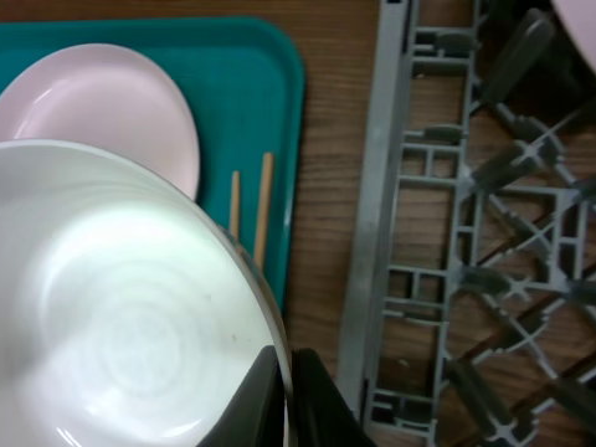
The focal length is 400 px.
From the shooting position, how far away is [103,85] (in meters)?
0.288

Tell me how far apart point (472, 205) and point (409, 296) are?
2.51 inches

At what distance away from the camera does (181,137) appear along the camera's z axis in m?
0.268

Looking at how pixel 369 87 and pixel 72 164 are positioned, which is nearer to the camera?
pixel 72 164

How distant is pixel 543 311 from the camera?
21.4 cm

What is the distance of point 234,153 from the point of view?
10.66 inches

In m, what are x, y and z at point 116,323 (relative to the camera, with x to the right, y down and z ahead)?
(-0.059, 0.032, 0.128)

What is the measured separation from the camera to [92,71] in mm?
287

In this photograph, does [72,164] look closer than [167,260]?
Yes

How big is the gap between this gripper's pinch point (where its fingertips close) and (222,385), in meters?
0.038

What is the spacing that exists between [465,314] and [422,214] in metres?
0.063

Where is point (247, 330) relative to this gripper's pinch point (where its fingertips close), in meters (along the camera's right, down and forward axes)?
(-0.012, -0.002, 0.025)

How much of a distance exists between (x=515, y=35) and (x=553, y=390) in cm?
17.8

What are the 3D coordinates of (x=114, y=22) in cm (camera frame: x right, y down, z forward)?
(-13.2, -14.4, 28.4)

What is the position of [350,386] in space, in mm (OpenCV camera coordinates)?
(20, 61, 151)

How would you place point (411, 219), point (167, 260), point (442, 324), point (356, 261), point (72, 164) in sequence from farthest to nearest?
point (411, 219), point (442, 324), point (356, 261), point (167, 260), point (72, 164)

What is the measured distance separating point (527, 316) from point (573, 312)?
2.7 cm

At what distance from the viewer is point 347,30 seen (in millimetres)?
265

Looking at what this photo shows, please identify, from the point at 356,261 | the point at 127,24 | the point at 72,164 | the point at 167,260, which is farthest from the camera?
the point at 127,24

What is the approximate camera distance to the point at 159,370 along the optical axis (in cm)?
12.7

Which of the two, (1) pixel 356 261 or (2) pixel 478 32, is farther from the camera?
(2) pixel 478 32

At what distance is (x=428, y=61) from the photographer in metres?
0.239

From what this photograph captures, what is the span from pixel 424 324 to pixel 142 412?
6.57 inches

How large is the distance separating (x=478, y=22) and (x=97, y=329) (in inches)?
9.97

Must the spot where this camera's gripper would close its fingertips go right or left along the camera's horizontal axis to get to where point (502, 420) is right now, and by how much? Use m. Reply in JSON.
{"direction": "right", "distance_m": 0.077}

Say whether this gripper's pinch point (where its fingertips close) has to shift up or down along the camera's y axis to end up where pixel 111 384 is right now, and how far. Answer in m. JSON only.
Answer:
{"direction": "down", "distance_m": 0.019}

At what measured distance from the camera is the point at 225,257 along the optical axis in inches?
4.63
